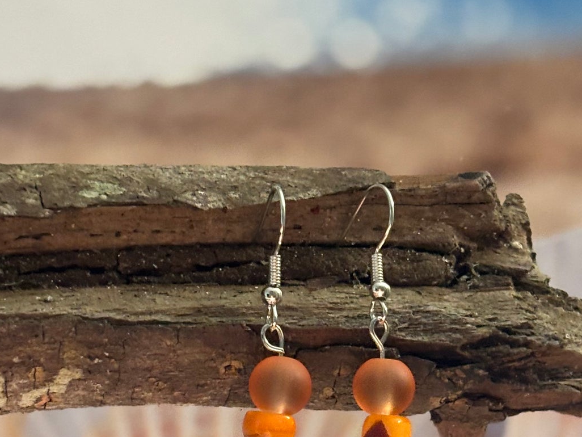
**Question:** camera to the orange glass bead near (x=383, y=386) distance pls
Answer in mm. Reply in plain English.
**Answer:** I'd estimate 220 mm.

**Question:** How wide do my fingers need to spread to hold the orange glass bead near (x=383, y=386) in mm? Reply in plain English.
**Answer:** My estimate is 10 mm.

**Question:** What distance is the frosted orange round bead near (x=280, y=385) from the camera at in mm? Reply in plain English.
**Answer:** Looks like 219 mm.

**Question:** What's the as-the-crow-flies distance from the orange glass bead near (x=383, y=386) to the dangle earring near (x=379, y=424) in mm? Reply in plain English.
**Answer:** Somewhere around 9 mm.

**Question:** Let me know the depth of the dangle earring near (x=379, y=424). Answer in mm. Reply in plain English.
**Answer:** Approximately 226 mm.

